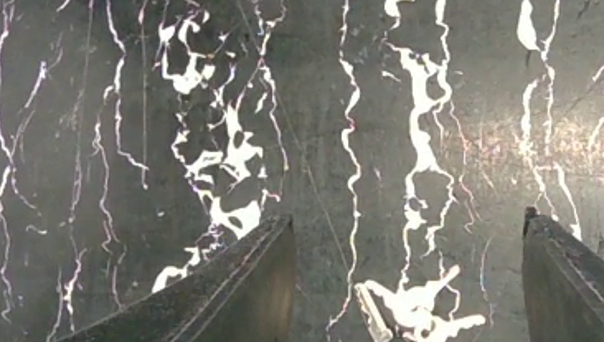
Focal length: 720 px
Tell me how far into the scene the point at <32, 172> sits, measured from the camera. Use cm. 42.6
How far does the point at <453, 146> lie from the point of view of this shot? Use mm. 344
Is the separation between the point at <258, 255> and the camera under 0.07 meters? no
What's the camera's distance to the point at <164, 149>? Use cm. 39.9
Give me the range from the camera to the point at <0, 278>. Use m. 0.427
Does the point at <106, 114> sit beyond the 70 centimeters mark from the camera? no
